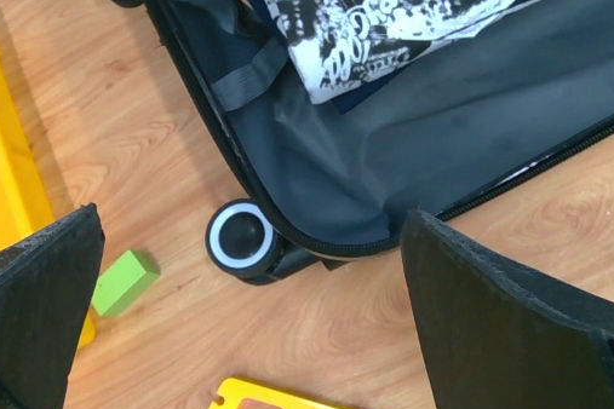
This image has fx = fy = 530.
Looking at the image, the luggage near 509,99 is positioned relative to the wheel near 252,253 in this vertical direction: up.
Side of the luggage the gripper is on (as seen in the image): left
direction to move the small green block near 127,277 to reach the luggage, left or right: right
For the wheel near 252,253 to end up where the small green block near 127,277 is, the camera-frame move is 0.095 metres to the left, 0.027 metres down and 0.048 metres forward.
